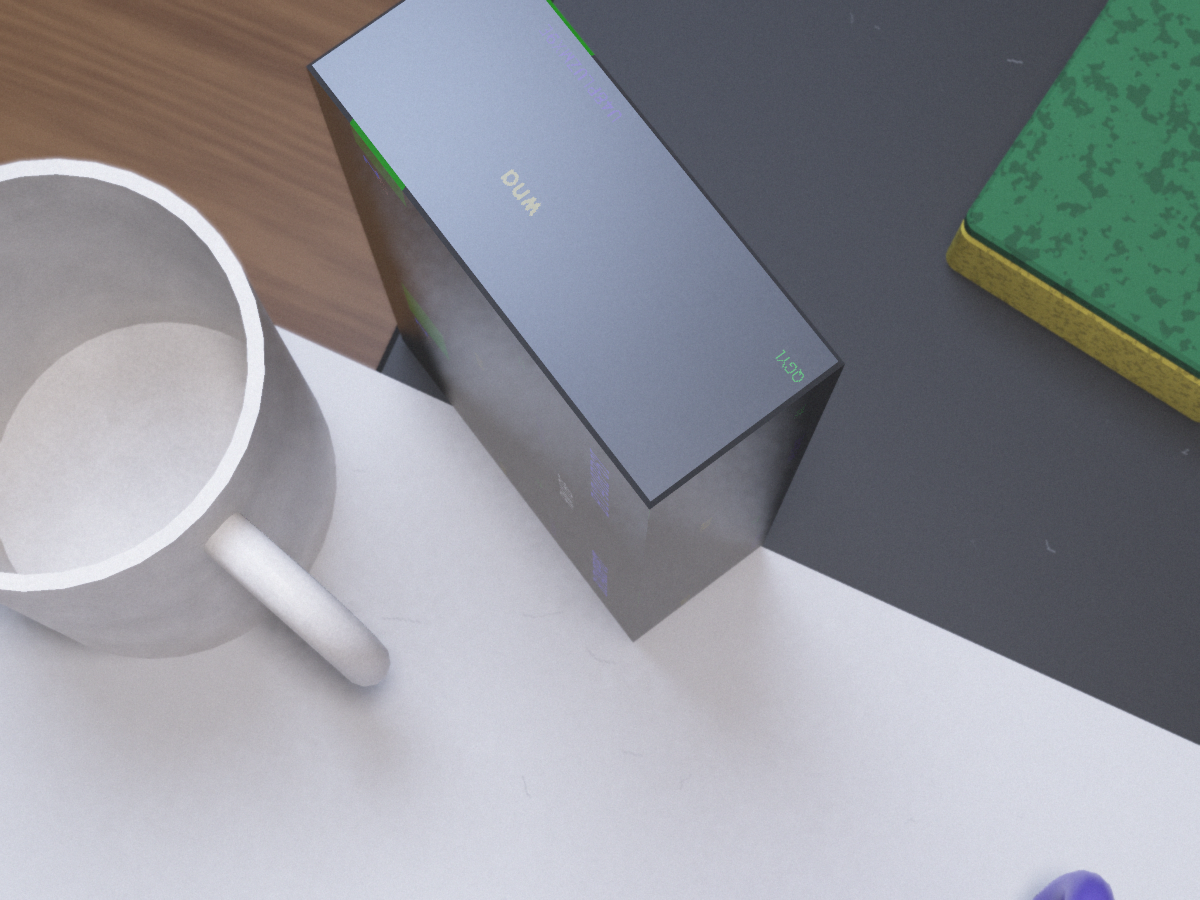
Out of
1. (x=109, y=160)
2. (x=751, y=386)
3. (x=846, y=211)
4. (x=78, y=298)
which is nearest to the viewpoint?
(x=751, y=386)

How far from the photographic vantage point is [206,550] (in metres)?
0.377

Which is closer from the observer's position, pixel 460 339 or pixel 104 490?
pixel 460 339

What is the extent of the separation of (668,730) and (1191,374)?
0.463 ft

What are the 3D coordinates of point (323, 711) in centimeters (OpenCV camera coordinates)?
(-6.3, 5.9, 45.4)

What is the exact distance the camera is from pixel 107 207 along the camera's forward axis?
391 millimetres

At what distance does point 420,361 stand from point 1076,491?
15.6 cm

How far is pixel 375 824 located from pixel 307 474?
0.274 feet

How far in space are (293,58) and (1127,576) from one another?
81.9 cm

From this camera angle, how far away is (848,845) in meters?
0.448

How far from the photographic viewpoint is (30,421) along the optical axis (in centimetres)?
46.5

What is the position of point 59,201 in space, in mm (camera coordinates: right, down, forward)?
(-105, -48, 388)

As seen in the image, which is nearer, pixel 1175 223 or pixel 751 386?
pixel 751 386

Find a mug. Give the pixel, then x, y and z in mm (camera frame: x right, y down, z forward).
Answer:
(153,431), at (-104, -4, 464)

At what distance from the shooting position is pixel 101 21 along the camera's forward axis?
46.54 inches

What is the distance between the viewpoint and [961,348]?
0.473 metres

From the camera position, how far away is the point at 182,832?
448 millimetres

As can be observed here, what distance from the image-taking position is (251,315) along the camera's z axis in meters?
0.368
